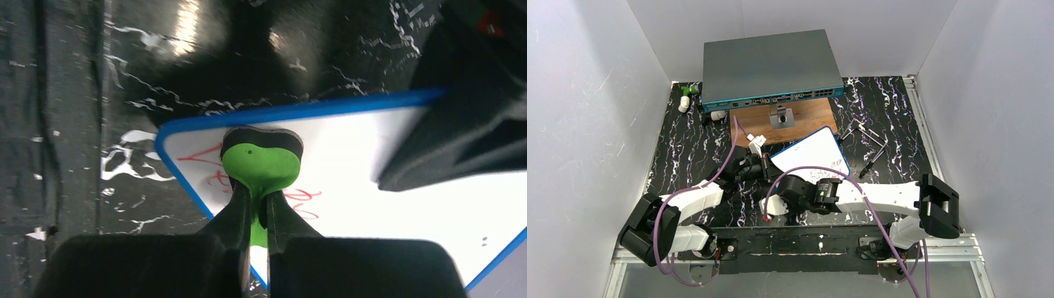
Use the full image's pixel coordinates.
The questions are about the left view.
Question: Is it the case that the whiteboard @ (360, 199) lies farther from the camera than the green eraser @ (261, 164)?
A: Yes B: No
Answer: A

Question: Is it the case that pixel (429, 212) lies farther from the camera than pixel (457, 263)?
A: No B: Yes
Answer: A

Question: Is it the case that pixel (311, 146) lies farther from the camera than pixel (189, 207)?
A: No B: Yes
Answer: A

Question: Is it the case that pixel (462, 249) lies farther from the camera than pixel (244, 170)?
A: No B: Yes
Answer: B

